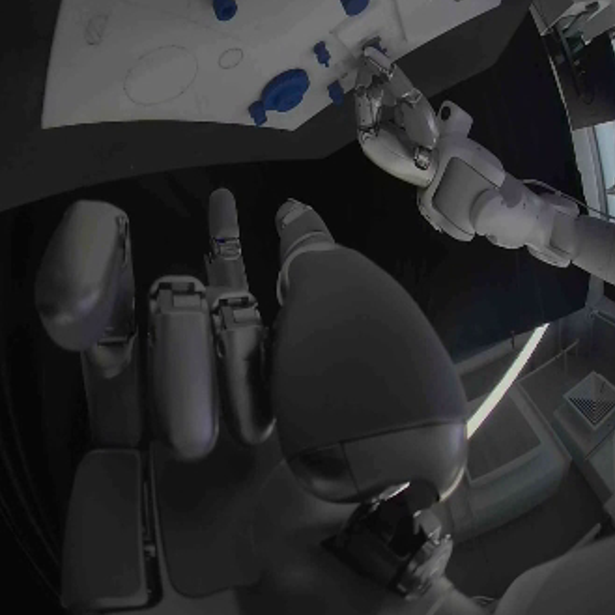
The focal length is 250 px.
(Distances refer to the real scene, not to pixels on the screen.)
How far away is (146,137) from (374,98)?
263 mm

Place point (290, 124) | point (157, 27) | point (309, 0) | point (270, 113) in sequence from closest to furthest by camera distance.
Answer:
point (157, 27)
point (309, 0)
point (270, 113)
point (290, 124)

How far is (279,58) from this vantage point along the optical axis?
0.647 feet

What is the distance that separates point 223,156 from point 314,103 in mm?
169

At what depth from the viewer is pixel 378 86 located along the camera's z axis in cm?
24.0

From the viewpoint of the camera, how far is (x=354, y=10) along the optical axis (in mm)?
103

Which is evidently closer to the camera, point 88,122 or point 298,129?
point 88,122

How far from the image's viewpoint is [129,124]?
0.169 m

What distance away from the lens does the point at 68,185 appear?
0.588 feet

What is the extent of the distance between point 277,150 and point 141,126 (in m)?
0.347

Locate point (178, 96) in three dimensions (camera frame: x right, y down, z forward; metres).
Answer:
(-0.116, -0.152, 0.173)

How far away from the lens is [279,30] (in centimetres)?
14.2

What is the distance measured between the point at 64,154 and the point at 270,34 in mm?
209

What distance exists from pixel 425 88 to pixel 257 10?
56.6 centimetres

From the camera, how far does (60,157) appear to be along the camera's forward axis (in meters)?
0.141

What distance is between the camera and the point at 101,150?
0.576 feet

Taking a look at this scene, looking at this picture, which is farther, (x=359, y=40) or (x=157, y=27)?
(x=359, y=40)

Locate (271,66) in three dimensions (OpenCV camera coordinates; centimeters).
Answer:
(-3.2, -19.5, 20.3)

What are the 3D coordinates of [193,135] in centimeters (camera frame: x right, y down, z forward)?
(-14.0, -17.0, 25.8)

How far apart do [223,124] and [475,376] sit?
2486 mm

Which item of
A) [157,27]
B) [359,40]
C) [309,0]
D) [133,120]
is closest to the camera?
[157,27]

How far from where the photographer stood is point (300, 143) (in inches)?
20.30

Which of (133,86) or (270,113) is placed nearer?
(133,86)
